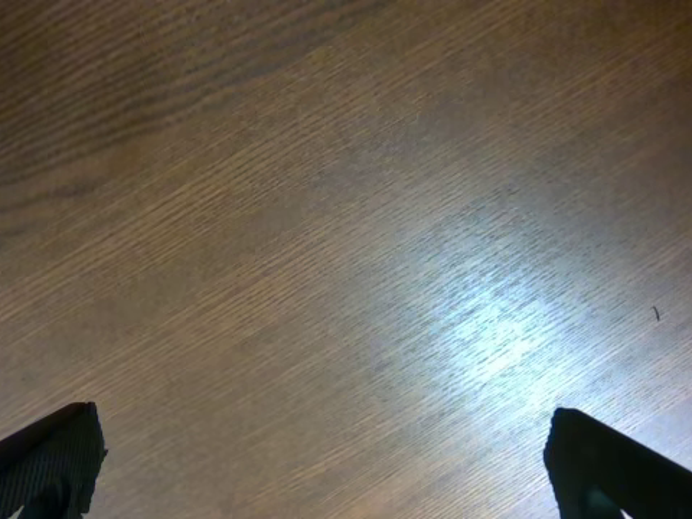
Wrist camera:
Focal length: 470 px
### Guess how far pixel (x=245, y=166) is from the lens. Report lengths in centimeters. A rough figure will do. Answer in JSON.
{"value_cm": 21}

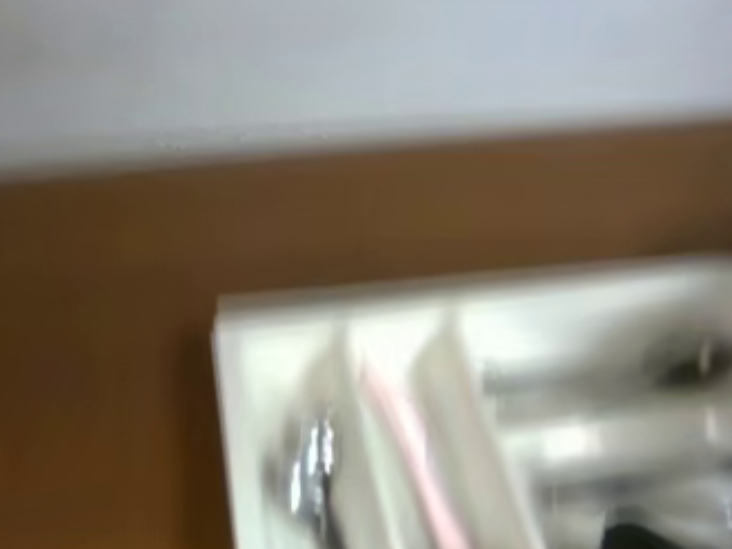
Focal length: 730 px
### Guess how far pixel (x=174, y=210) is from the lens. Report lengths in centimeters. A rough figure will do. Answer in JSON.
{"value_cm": 67}

